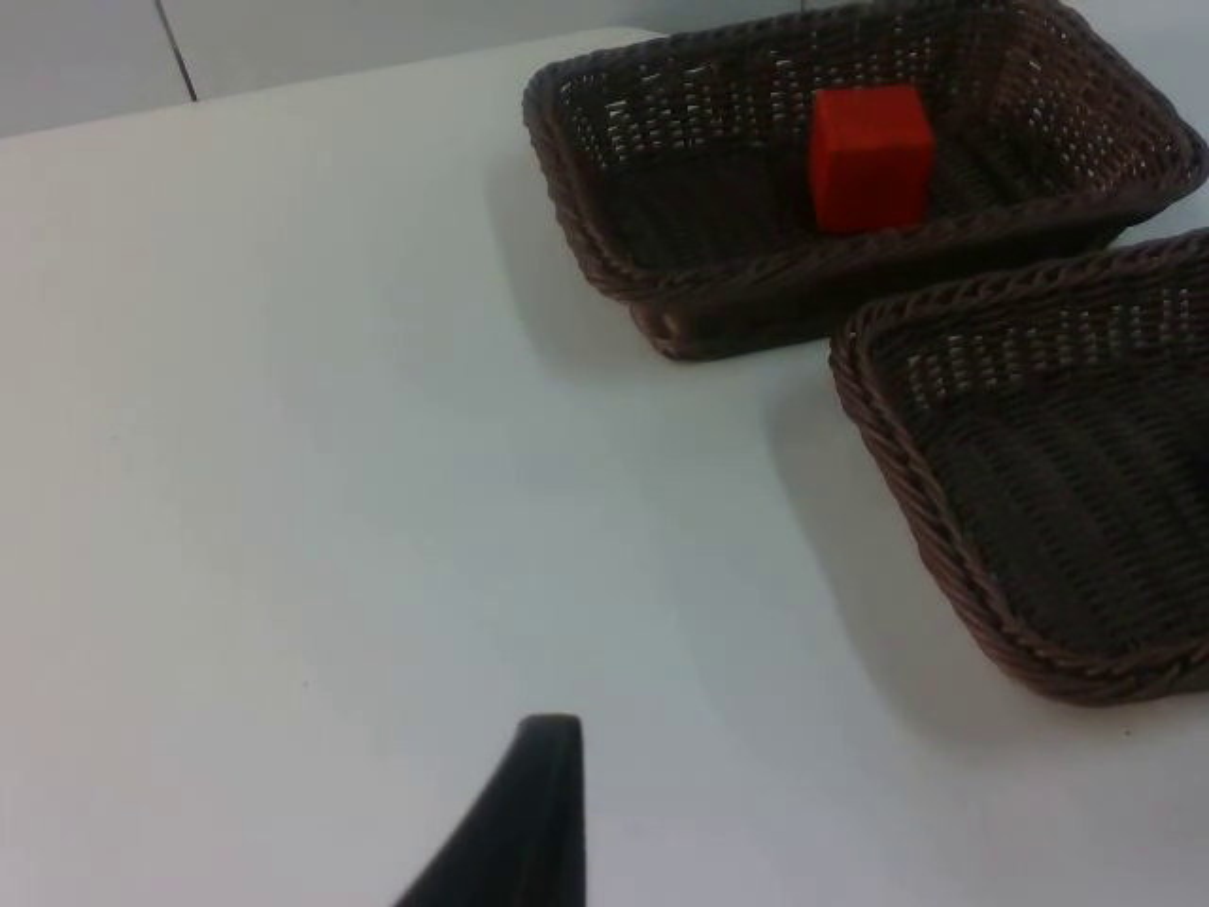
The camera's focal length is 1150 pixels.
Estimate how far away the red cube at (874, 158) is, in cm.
54.2
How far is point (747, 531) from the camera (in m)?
0.49
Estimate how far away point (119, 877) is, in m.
0.41
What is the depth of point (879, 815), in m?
0.41
